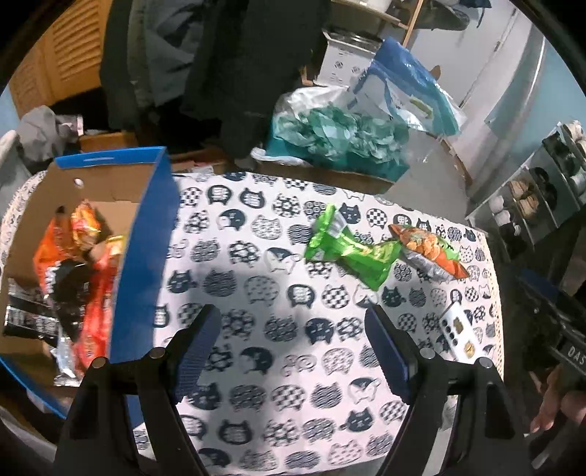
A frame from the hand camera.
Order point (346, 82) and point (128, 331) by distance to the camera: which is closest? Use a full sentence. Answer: Of the two, point (346, 82) and point (128, 331), the one nearest the camera is point (128, 331).
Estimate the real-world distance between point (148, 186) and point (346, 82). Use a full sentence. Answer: In the real scene, point (148, 186) and point (346, 82) are separated by 65 cm, point to point.
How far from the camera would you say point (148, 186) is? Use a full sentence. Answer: Point (148, 186) has a depth from the camera of 19 cm.
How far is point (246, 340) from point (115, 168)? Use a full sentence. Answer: Between point (246, 340) and point (115, 168), the distance is 28 cm.
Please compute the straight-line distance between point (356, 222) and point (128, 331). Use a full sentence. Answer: Point (356, 222) and point (128, 331) sit about 34 cm from each other.
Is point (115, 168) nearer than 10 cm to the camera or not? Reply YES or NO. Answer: NO
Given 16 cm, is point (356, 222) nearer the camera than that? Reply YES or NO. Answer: NO
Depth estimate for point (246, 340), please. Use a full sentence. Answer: Relative to the camera, point (246, 340) sits at a depth of 24 cm.
